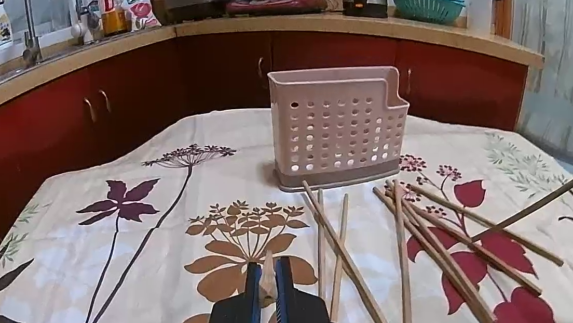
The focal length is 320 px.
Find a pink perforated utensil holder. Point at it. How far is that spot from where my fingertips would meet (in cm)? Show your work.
Where the fingertips would meet: pixel (265, 274), depth ~ 13.1 cm
Pink perforated utensil holder: pixel (336, 133), depth ~ 38.1 cm
Forward = object depth - fingertip depth = 38.1 - 13.1 = 25.0 cm
Right of the fingertips ~ 8.7 cm
Down from the fingertips ~ -10.6 cm
Straight-line distance = sqrt(forward**2 + right**2 + down**2) = sqrt(25.0**2 + 8.7**2 + (-10.6)**2) = 28.5 cm
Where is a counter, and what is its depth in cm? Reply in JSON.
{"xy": [316, 24], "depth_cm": 76.4}
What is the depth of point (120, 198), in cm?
42.8
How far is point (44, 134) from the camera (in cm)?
62.7
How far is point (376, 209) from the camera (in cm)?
37.7
